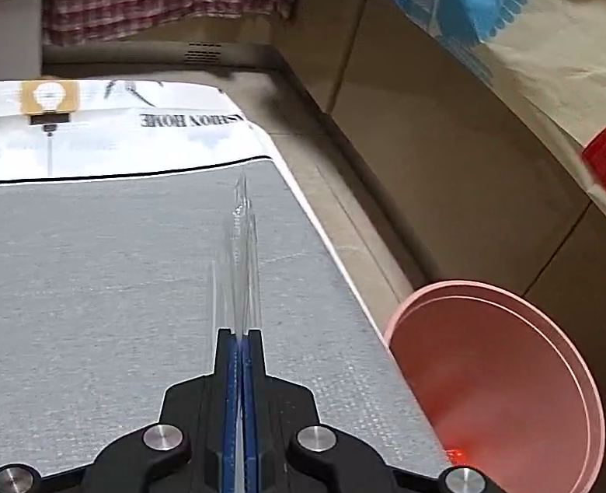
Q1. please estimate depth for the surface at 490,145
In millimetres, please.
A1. 623

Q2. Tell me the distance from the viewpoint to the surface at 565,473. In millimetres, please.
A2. 369

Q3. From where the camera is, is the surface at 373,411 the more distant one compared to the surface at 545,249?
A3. No.

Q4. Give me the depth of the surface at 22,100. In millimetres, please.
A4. 382

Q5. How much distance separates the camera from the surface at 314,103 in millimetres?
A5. 1160

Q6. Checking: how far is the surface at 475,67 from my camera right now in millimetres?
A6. 557

